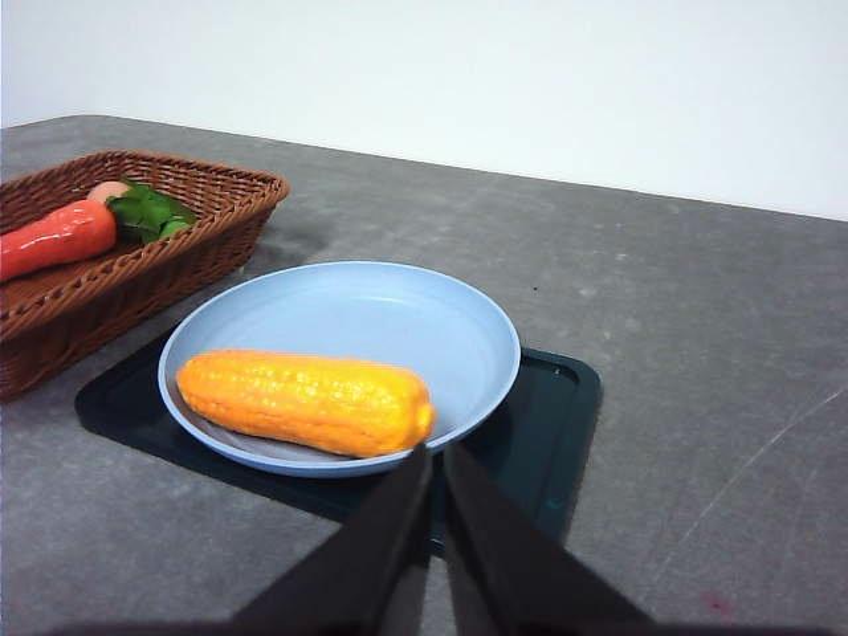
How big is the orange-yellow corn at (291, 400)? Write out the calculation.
Actual size ≈ 12.9 cm
Endpoints: (179, 388), (433, 416)
Size in pixels = √((433 - 179)² + (416 - 388)²) = 256 px
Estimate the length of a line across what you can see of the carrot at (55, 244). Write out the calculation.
Actual size ≈ 3.6 cm
Endpoints: (47, 215), (61, 263)
Size in pixels = √((61 - 47)² + (263 - 215)²) = 50 px
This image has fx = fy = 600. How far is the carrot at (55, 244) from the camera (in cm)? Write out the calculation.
Depth = focal length × actual size / size in pixels = 600 × 3.6 / 50 = 43.2 cm
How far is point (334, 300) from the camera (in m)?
0.419
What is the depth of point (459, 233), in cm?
57.1
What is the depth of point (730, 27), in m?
0.588
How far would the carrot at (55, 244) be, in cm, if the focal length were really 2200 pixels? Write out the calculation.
Depth = focal length × actual size / size in pixels = 2200 × 3.6 / 50 = 158.4 cm
